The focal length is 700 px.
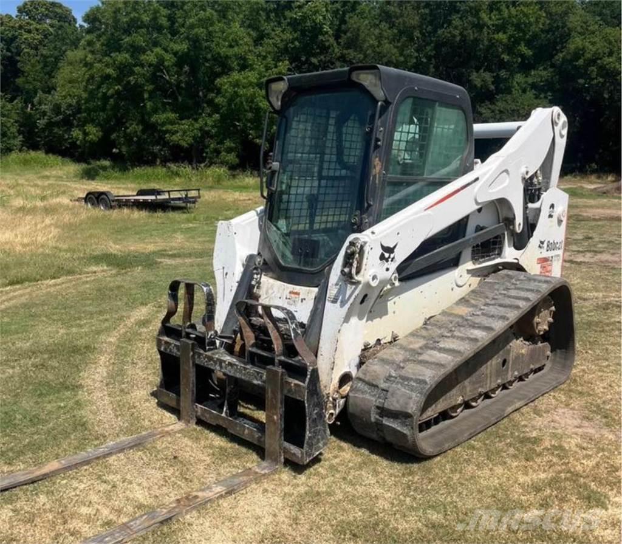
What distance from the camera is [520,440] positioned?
15.5 ft

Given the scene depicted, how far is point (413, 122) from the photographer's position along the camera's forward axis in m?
4.88

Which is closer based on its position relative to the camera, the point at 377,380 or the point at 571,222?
the point at 377,380

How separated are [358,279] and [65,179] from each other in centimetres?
3663

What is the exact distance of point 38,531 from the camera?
3.57m

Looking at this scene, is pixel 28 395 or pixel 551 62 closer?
pixel 28 395

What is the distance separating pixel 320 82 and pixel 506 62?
4313 centimetres

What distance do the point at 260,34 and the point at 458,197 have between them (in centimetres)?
4562

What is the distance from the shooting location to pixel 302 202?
514 centimetres

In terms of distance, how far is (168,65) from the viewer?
3941 cm

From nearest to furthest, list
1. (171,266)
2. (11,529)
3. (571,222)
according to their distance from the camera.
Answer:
1. (11,529)
2. (171,266)
3. (571,222)

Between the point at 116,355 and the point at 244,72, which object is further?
the point at 244,72

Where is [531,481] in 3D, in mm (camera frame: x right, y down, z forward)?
(1315, 1248, 4152)

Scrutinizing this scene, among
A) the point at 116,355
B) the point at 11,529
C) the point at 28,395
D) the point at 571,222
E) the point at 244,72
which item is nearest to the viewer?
the point at 11,529

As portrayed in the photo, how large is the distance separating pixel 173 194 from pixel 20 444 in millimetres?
22830

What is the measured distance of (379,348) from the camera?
475 centimetres

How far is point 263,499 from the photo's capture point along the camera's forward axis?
387cm

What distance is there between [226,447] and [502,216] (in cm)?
292

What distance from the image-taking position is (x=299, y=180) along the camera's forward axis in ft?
17.0

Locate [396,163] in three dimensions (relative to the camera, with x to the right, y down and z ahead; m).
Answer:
(0.59, -0.75, 4.80)

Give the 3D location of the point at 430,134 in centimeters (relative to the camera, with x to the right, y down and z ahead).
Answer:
(87, -100, 505)

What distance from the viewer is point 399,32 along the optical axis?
46.5 meters

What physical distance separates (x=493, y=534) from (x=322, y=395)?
123 centimetres
